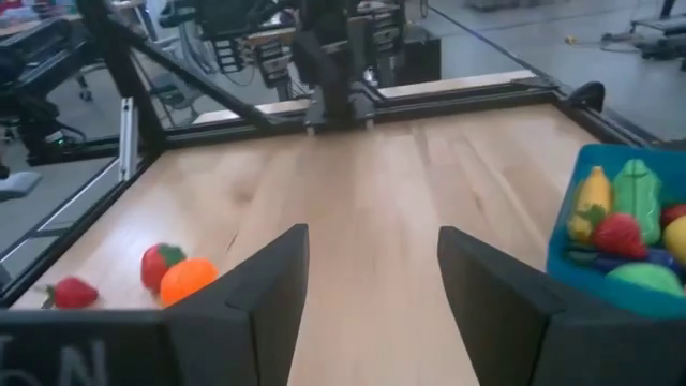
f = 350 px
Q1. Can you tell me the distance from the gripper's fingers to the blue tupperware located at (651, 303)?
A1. 0.214 m

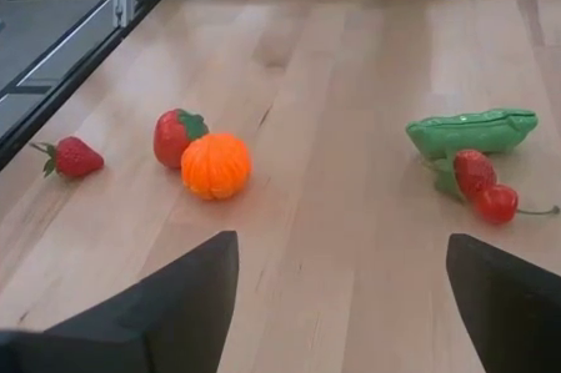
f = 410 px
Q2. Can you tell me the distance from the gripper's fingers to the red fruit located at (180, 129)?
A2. 0.243 m

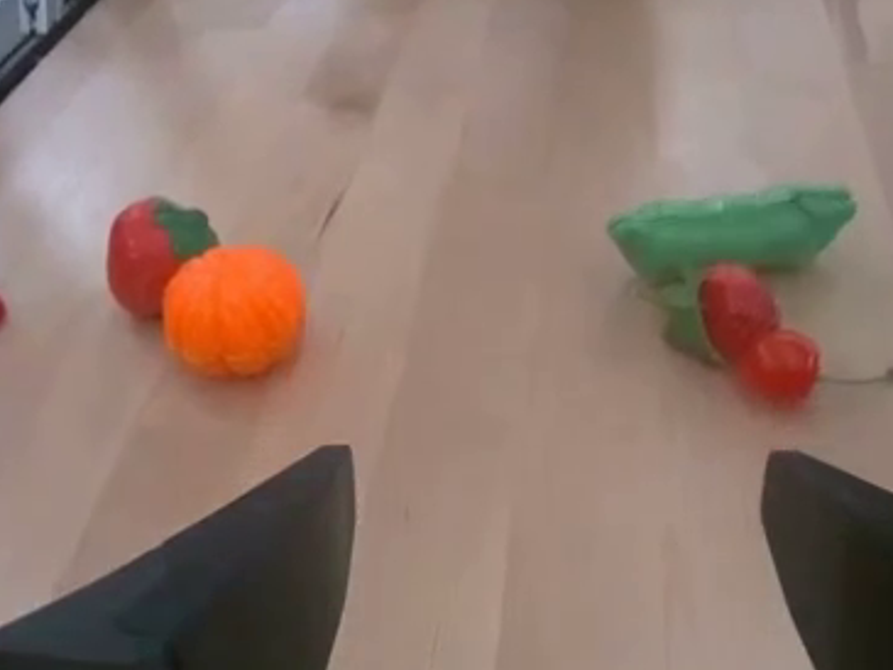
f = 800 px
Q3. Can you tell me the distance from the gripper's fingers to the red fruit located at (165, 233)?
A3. 0.250 m

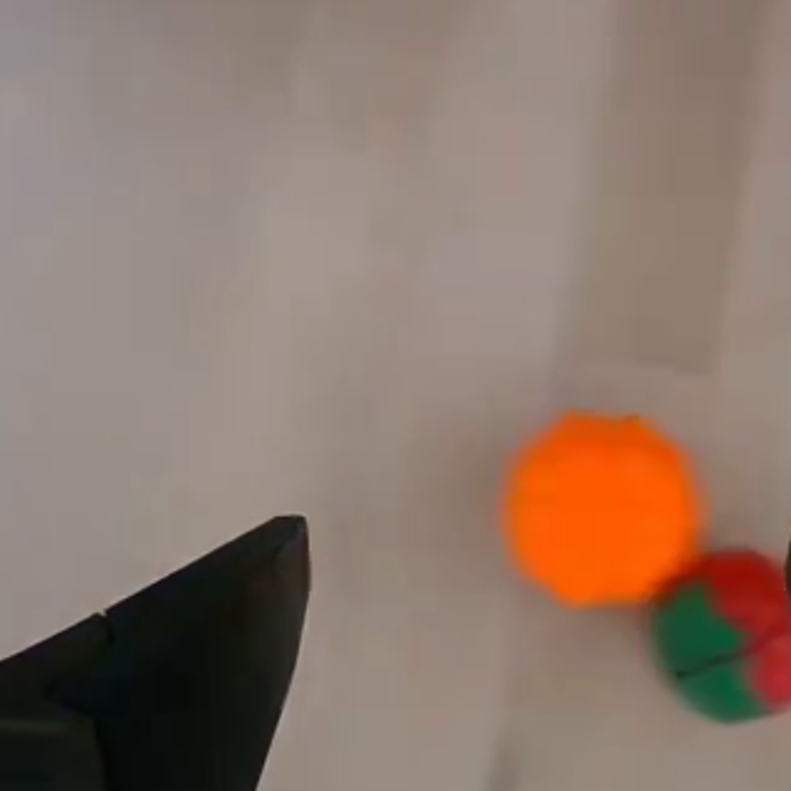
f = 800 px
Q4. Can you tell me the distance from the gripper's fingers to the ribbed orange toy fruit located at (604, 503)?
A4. 0.089 m

